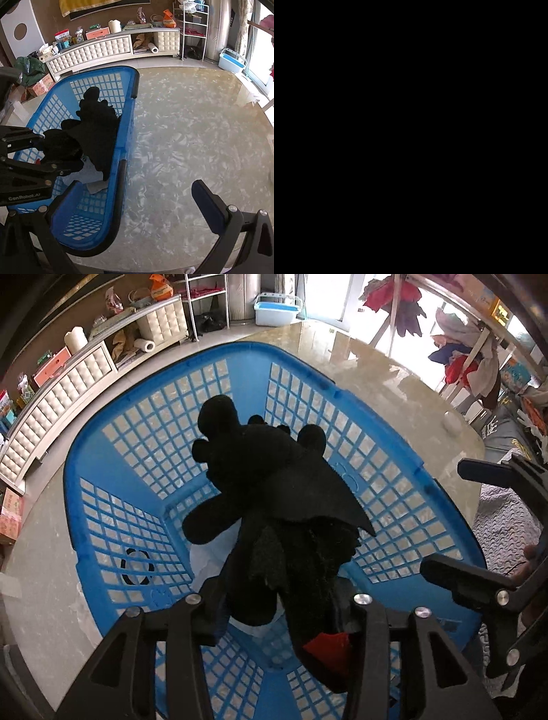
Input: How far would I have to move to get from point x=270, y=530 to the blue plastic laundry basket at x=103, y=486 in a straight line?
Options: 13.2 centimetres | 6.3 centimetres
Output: 13.2 centimetres
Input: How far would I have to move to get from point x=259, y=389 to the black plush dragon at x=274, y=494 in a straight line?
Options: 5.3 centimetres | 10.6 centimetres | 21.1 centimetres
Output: 10.6 centimetres
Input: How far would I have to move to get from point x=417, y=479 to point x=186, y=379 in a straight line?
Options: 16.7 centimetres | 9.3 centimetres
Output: 16.7 centimetres
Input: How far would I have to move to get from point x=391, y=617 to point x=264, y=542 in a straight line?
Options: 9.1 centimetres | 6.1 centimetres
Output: 6.1 centimetres
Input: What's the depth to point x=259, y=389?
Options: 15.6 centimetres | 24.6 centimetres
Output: 15.6 centimetres
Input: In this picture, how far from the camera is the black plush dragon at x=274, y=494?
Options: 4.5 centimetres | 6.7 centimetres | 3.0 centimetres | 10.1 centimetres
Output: 10.1 centimetres
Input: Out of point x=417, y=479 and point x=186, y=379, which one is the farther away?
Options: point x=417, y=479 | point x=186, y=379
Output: point x=186, y=379
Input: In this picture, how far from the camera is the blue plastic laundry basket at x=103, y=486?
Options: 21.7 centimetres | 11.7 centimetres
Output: 11.7 centimetres
